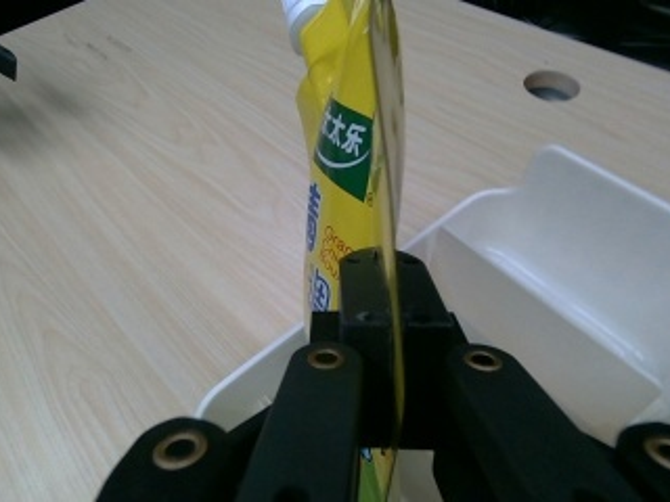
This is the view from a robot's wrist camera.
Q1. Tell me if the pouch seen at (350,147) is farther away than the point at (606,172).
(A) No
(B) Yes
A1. (A)

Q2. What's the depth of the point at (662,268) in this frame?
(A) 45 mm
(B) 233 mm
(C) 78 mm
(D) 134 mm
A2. (B)

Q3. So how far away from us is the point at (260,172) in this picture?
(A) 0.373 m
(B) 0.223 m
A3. (A)

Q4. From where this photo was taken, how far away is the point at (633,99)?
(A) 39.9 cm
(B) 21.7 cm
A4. (A)

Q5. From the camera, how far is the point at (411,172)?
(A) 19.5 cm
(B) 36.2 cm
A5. (B)

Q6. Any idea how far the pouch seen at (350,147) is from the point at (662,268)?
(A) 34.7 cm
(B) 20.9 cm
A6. (B)

